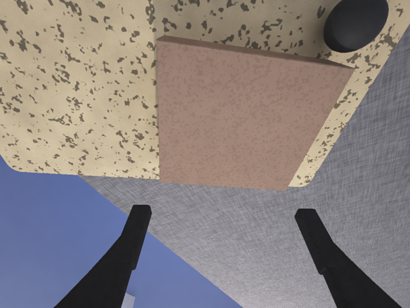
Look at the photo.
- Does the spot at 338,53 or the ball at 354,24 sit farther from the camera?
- Looks like the spot at 338,53.
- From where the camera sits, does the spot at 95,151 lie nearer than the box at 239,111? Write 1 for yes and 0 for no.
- 0
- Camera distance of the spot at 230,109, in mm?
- It's roughly 162 millimetres from the lens.
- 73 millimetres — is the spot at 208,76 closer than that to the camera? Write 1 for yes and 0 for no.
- 0
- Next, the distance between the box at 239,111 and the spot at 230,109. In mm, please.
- I'd say 10 millimetres.
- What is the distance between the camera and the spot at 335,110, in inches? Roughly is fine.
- The spot at 335,110 sits about 8 inches away.
